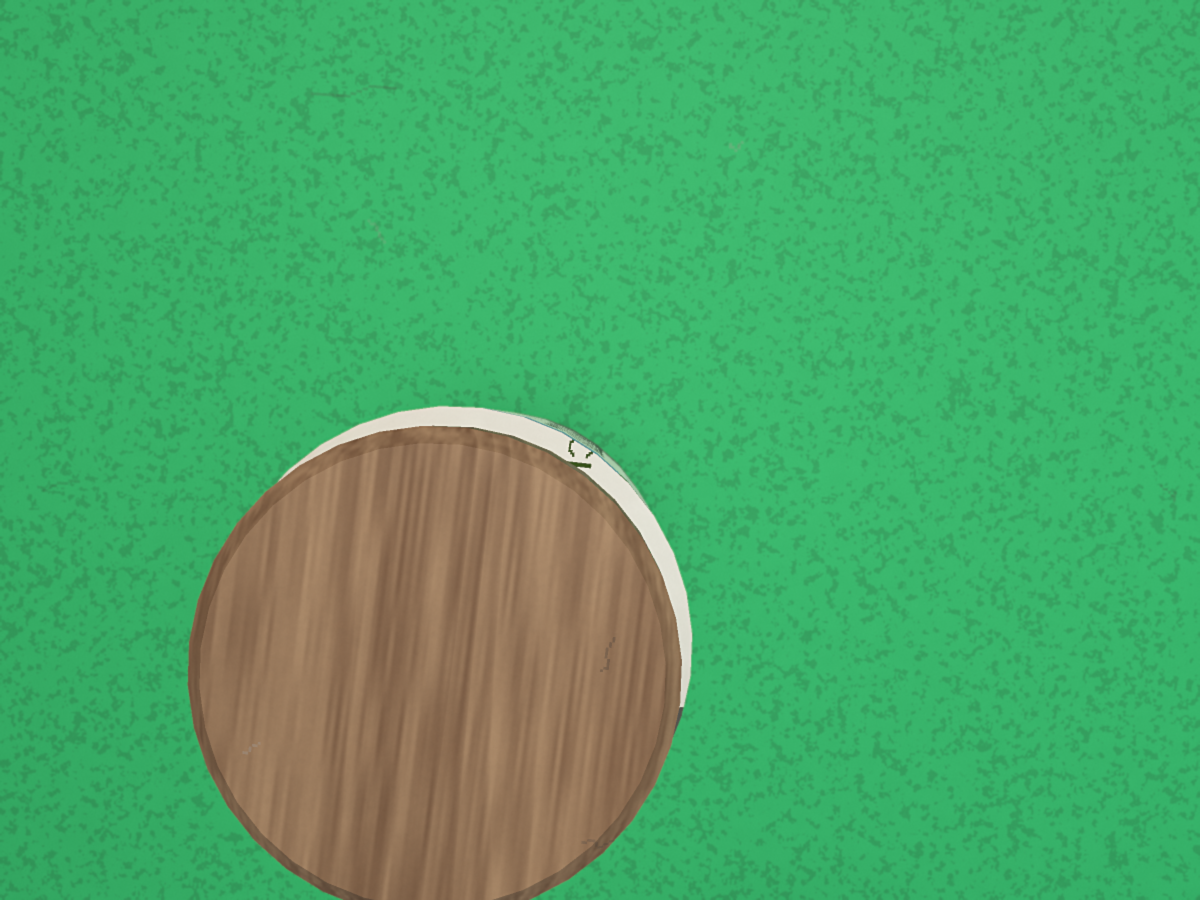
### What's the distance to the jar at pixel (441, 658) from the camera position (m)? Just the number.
0.148

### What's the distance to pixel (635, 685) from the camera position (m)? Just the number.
0.148

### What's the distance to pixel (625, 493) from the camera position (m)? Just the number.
0.166

